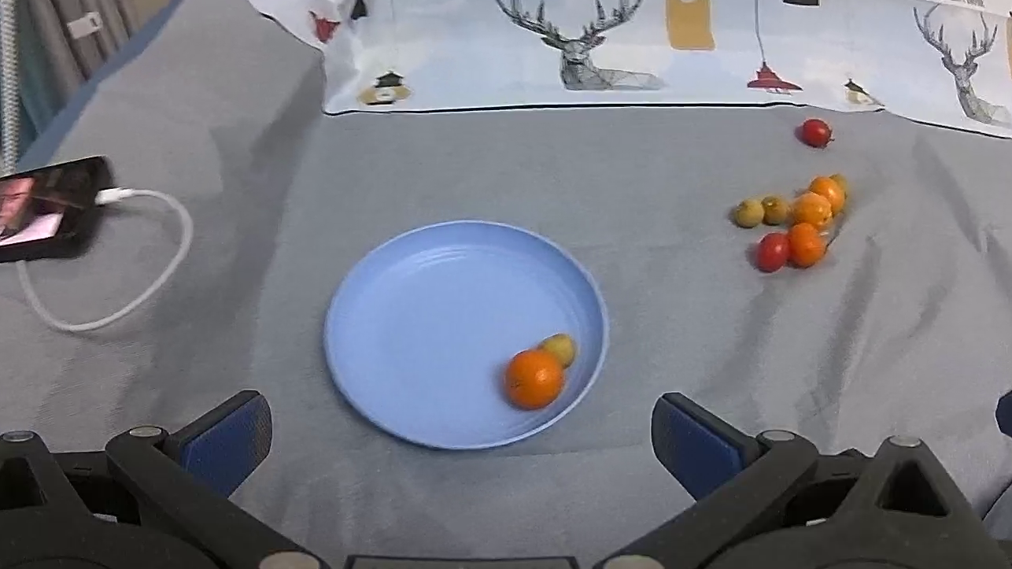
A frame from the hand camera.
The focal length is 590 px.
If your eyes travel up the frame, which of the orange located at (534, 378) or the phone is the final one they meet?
the phone

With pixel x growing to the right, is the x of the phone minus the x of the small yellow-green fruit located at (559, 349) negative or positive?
negative

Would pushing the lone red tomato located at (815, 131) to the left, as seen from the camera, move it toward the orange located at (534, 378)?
yes

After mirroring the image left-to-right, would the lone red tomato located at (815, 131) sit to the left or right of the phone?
left

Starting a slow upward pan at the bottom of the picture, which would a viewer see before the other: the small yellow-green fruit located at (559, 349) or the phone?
the small yellow-green fruit

